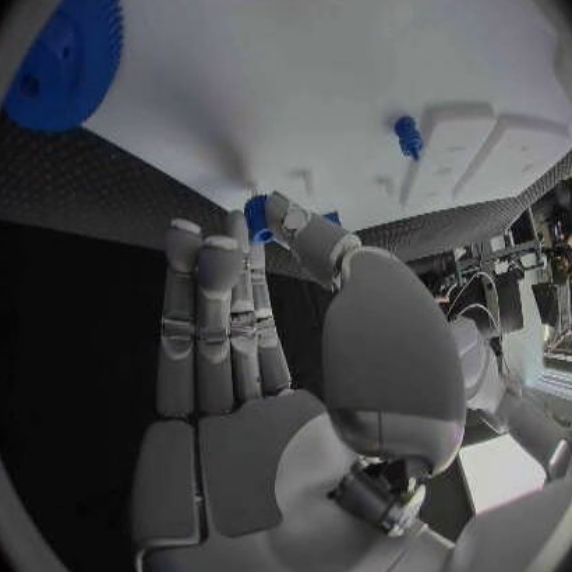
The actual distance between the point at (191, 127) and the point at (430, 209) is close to 26.6 cm.
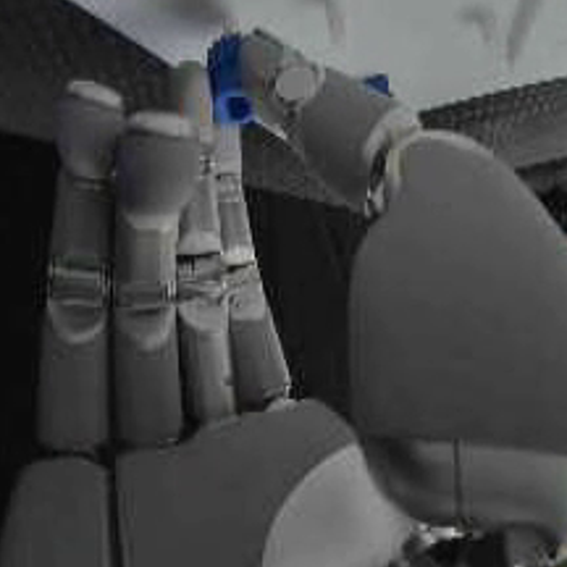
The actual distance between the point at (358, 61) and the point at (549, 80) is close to 16.3 cm.
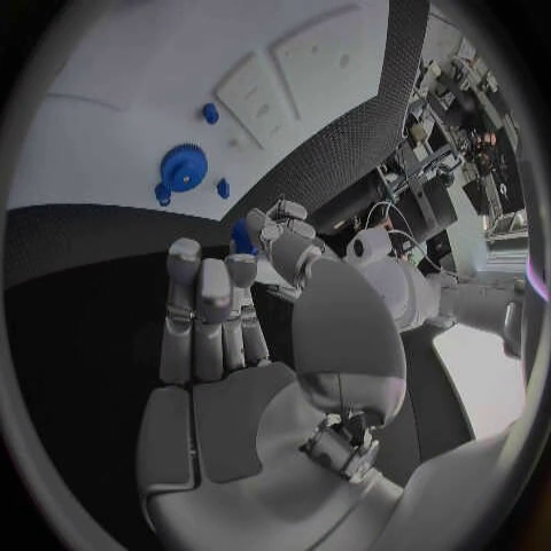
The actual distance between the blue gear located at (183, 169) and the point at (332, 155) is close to 32.4 cm.
